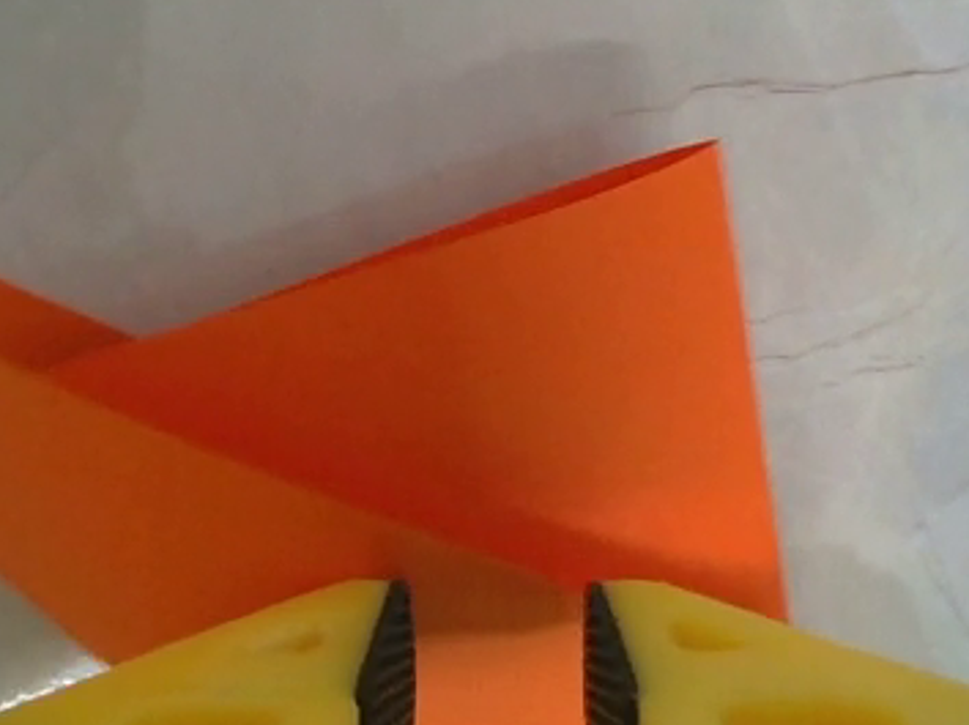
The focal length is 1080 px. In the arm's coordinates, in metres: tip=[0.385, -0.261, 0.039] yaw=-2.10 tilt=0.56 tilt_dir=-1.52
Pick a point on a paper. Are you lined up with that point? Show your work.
Paper: pixel (494, 414)
Going straight down, the gripper lands at: (450, 587)
Offset right in the image: about 0.005 m
Offset up in the image: about 0.016 m
Image right, in the arm's axes = (cos(yaw), sin(yaw)) = (cos(-2.10), sin(-2.10)) = (-0.505, -0.863)
Image up, in the arm's axes = (-sin(yaw), cos(yaw)) = (0.863, -0.505)
Move = offset right * image right + offset up * image up = 0.005 * (-0.505, -0.863) + 0.016 * (0.863, -0.505) = (0.011, -0.012) m
New position = tip + move = (0.385, -0.261) + (0.011, -0.012) = (0.396, -0.273) m
Length of the move = sqrt(0.011^2 + (-0.012)^2) = 0.016 m
Lined up (within 0.02 m)? 0.016 < 0.02, so yes
